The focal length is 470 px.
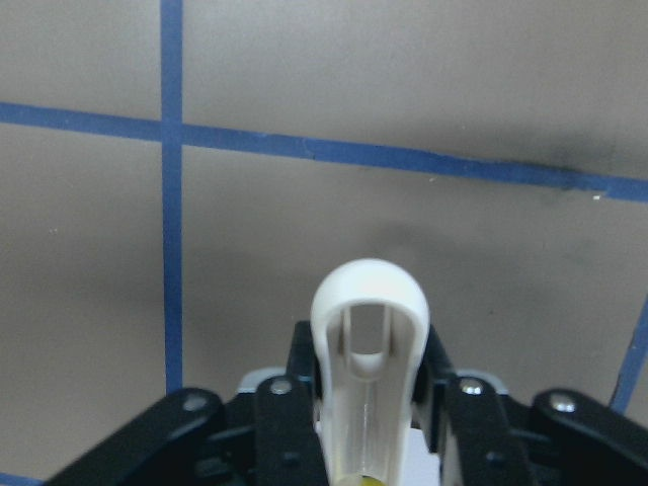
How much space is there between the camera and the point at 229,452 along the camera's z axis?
10.3cm

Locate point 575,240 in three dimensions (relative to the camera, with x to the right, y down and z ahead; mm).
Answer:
(116, -1, 220)

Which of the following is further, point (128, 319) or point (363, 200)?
point (128, 319)

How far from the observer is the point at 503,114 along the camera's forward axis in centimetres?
20.9

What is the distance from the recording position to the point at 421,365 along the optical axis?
13.2 centimetres

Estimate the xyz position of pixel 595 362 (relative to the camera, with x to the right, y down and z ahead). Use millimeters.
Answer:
(135, 61, 235)

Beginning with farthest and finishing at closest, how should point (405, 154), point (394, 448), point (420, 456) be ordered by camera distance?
point (405, 154) > point (420, 456) > point (394, 448)

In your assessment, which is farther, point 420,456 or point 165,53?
point 165,53

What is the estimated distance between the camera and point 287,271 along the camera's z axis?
241 mm

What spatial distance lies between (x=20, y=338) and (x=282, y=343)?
0.155 meters

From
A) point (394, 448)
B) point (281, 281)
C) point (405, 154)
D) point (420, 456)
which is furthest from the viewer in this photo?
point (281, 281)

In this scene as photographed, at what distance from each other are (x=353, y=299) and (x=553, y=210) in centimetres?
13.7

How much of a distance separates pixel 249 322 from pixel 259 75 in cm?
12.6

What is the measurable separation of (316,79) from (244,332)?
0.444 feet

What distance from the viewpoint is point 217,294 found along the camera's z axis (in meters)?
0.249

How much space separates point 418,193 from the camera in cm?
22.3

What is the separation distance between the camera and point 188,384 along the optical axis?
0.267 m

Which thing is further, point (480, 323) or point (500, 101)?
point (480, 323)

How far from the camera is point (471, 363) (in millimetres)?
243

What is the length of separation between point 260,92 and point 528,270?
153 millimetres

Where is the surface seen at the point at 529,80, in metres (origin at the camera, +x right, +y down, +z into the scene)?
(0.088, -0.070, 0.204)

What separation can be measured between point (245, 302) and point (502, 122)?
0.154 m

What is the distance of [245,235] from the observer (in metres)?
0.239
